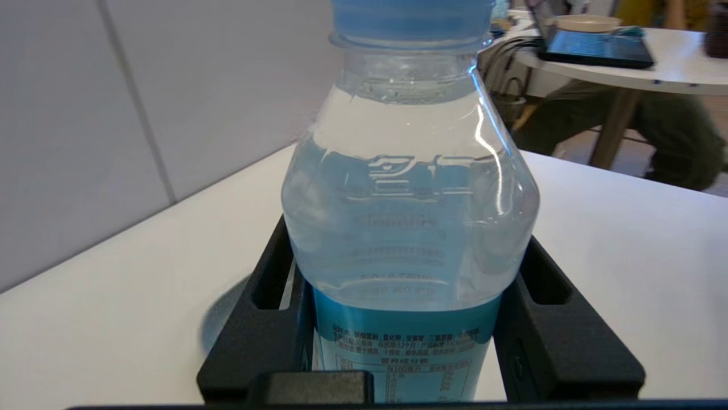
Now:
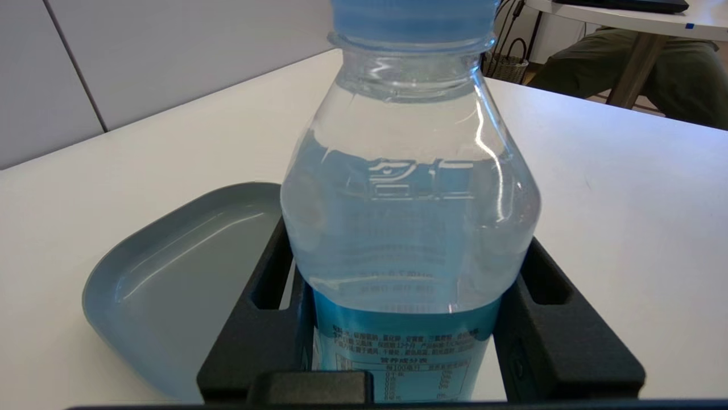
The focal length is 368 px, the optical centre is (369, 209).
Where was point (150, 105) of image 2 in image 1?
[206, 179]
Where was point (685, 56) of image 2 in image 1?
[667, 94]
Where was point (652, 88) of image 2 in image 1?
[639, 124]
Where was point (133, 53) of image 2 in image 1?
[196, 143]
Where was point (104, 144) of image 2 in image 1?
[175, 215]
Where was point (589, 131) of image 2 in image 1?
[561, 190]
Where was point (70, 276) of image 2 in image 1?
[173, 325]
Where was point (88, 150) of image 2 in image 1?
[163, 220]
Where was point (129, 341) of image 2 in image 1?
hidden
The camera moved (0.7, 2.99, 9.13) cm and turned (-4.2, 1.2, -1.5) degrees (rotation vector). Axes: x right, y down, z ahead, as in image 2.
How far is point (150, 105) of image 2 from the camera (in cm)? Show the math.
Same point in image 1: (206, 179)
Lens distortion: small
Corrected for the turn = (206, 179) rotated by (4.2, -1.2, 1.5) degrees = (196, 147)
Disparity in x = 196 - 150 = 46 px
Pixels from centre = 196 - 369 = -173 px
Depth = (focal length * move right - pixels from centre * move ahead) / disparity = (368 * 0.7 - (-173) * 9.13) / 46 = (257.6 - (-1579.49)) / 46 = 1837.09 / 46 = 39.9 cm
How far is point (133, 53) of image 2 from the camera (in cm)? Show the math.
Same point in image 1: (196, 143)
Lens distortion: small
Corrected for the turn = (196, 143) rotated by (4.2, -1.2, 1.5) degrees = (186, 109)
Disparity in y = 109 - 53 = 56 px
Pixels from centre = 109 - 209 = -100 px
Depth = (focal length * move down - pixels from centre * move ahead) / disparity = (368 * 2.99 - (-100) * 9.13) / 56 = (1100.32 - (-913)) / 56 = 2013.32 / 56 = 36.0 cm
